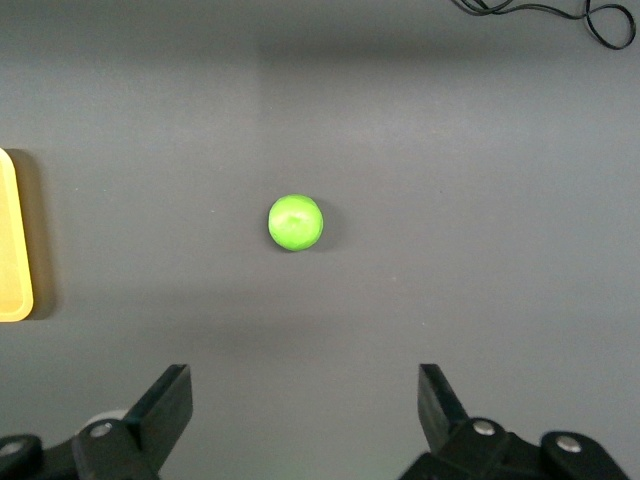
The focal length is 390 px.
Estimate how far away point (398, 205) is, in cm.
58.1
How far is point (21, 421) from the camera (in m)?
0.644
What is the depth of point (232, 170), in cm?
57.5
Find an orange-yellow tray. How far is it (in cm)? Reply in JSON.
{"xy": [16, 294], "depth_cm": 60.2}
